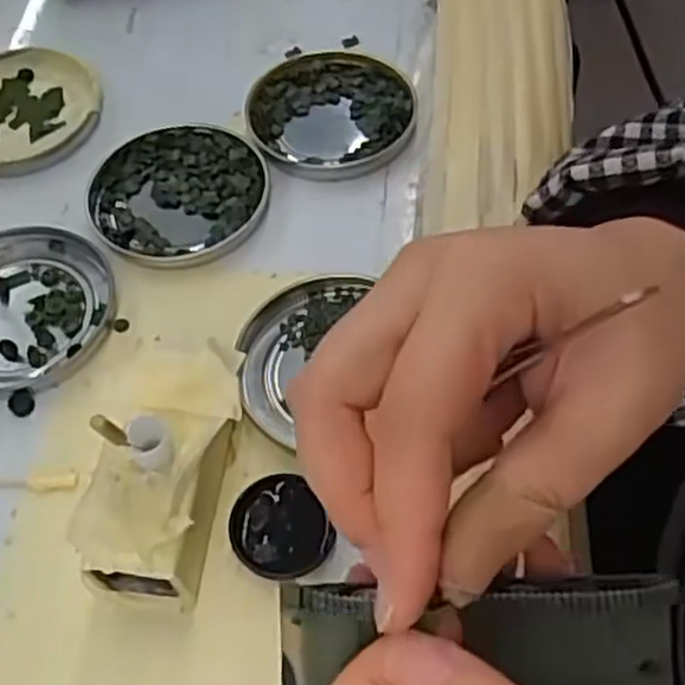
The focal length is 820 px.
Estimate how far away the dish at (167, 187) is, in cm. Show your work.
Edges: (86, 195), (270, 195)
True span ≈ 8.2 cm
Span in the image = 270 − 86 = 184 px
Distance = focal length × true span / span in the image = 820 × 8.2 / 184 = 36.5 cm
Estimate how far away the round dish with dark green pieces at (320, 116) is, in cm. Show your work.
Edges: (244, 115), (415, 115)
True span ≈ 8.1 cm
Span in the image = 415 − 244 = 171 px
Distance = focal length × true span / span in the image = 820 × 8.1 / 171 = 38.8 cm
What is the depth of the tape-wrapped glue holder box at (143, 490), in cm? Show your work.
Edges: (183, 344), (121, 598)
True span ≈ 8.7 cm
Span in the image = √((183 − 121)² + (598 − 344)²) = 261 px
Distance = focal length × true span / span in the image = 820 × 8.7 / 261 = 27.3 cm
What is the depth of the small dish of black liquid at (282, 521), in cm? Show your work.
Edges: (228, 531), (336, 531)
True span ≈ 3.7 cm
Span in the image = 336 − 228 = 108 px
Distance = focal length × true span / span in the image = 820 × 3.7 / 108 = 28.1 cm
